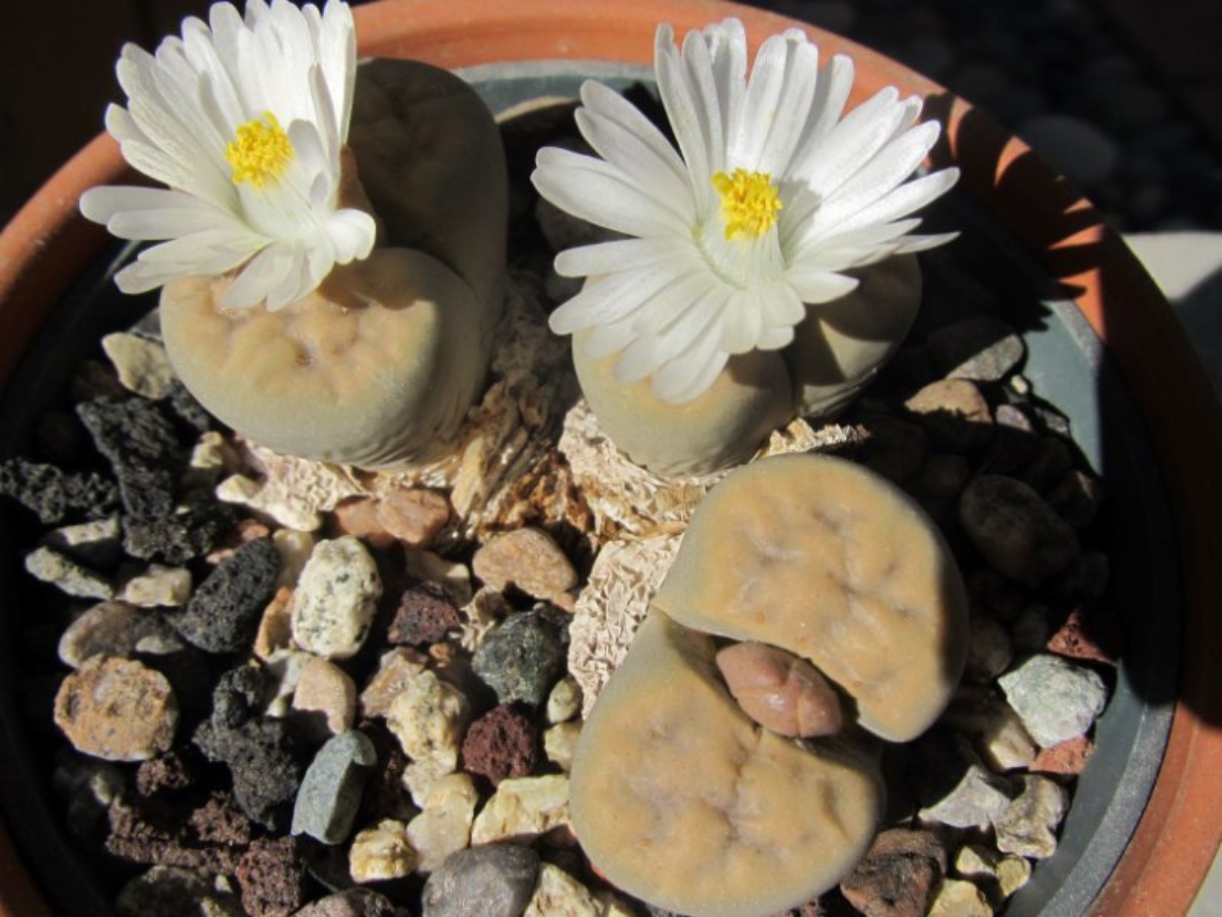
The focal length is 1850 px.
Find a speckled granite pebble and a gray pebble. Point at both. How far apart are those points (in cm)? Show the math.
Speckled granite pebble: at (336, 598), depth ≈ 14.6 cm
Gray pebble: at (1016, 529), depth ≈ 14.8 cm
Difference across the image ≈ 5.4 cm
Depth difference = 14.8 - 14.6 = 0.2 cm
Total distance = √(difference across the image² + depth difference²) = √(5.4² + 0.2²) = 5.4 cm
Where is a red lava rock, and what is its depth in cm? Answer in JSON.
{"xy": [500, 745], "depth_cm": 14.2}
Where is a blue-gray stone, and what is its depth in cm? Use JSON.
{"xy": [333, 787], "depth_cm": 13.9}
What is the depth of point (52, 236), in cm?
15.9
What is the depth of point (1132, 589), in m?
0.15
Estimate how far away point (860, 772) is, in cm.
12.3
